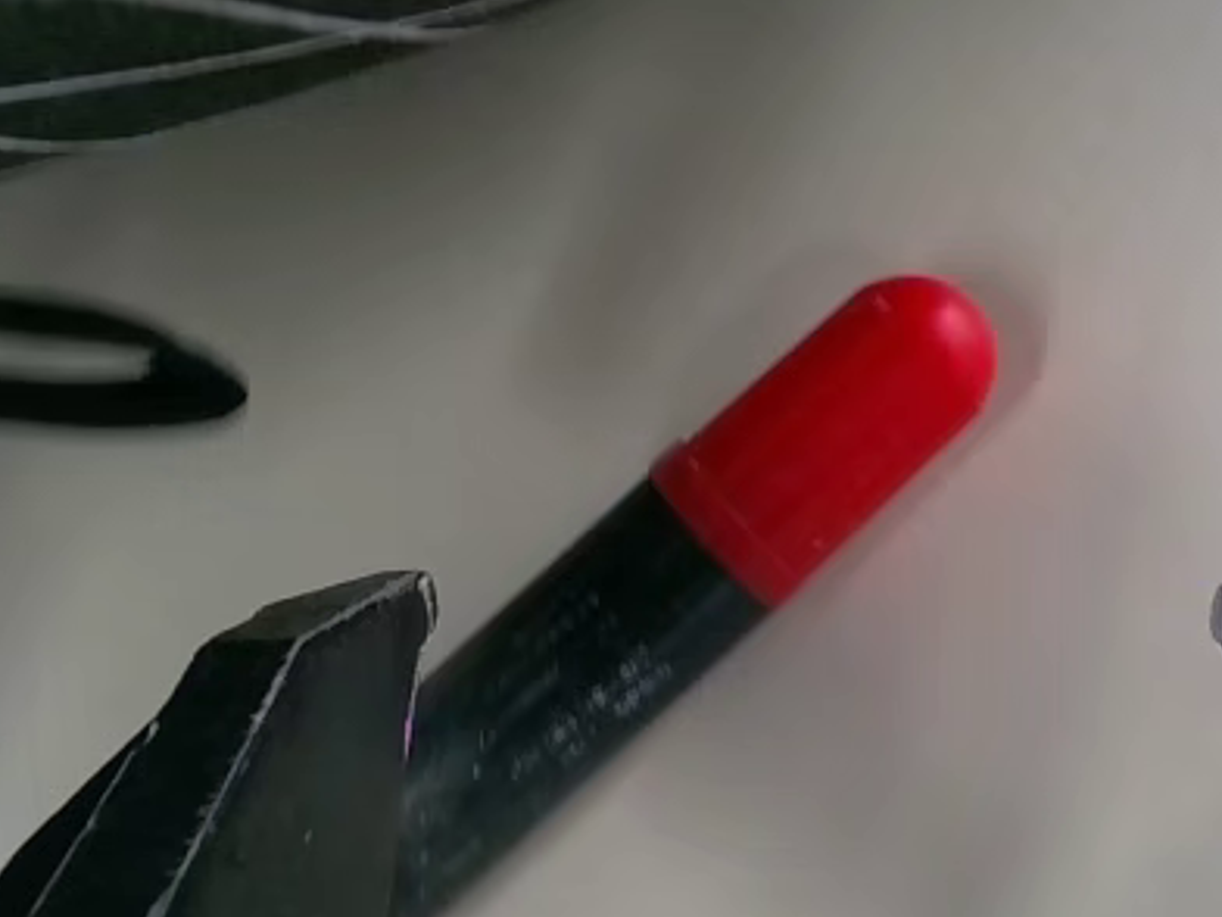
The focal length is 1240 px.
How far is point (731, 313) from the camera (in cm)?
12.7
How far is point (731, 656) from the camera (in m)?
0.122
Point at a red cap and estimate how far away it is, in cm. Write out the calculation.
Position in the image: (883, 385)
Endpoints: (706, 544), (968, 299)
Apparent size = √((968 - 706)² + (544 - 299)²) = 359 px
Actual size ≈ 3.4 cm
Distance = focal length × actual size / apparent size = 1240 × 3.4 / 359 = 11.7 cm
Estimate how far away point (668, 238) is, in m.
0.129
